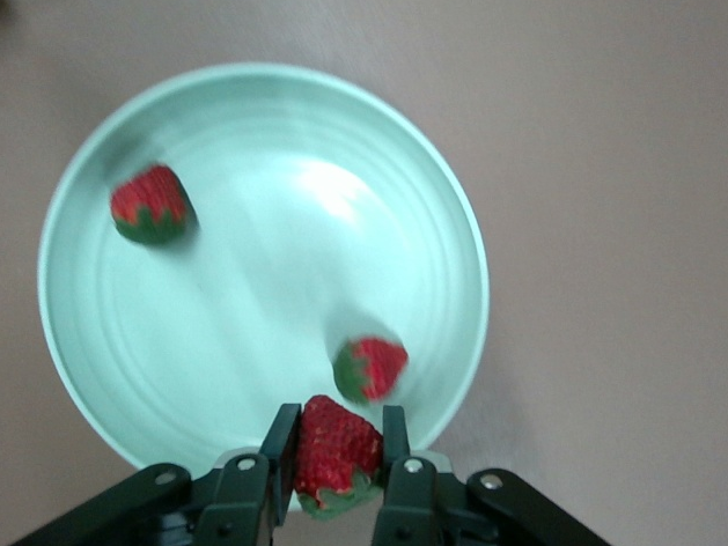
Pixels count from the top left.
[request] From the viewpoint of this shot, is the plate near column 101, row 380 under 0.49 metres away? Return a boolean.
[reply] true
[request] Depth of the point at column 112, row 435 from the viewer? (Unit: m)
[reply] about 0.209 metres
